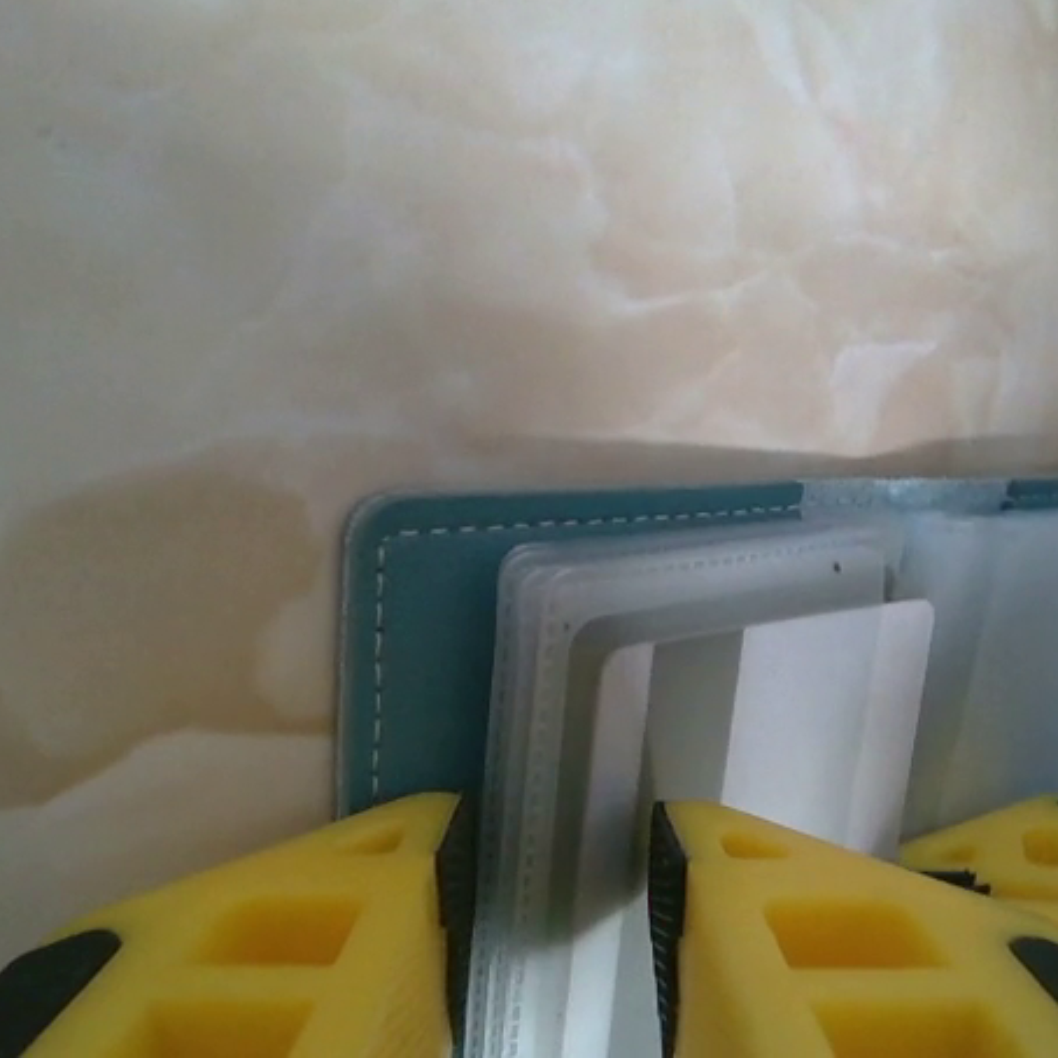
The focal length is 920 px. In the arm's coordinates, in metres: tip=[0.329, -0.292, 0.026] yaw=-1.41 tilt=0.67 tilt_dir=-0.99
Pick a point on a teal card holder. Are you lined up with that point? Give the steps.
Teal card holder: at (422, 616)
Where the gripper would land if lowered straight down: (565, 841)
Offset right in the image ≈ -0.011 m
Offset up in the image ≈ 0.024 m
Image right, in the arm's axes = (cos(yaw), sin(yaw)) = (cos(-1.41), sin(-1.41)) = (0.160, -0.987)
Image up, in the arm's axes = (-sin(yaw), cos(yaw)) = (0.987, 0.160)
Move = offset right * image right + offset up * image up = -0.011 * (0.160, -0.987) + 0.024 * (0.987, 0.160) = (0.022, 0.015) m
Goal = tip + move = (0.329, -0.292) + (0.022, 0.015) = (0.351, -0.277) m
Length of the move = sqrt(0.022^2 + 0.015^2) = 0.027 m
Lined up (within 0.02 m)? 0.027 >= 0.02, so no
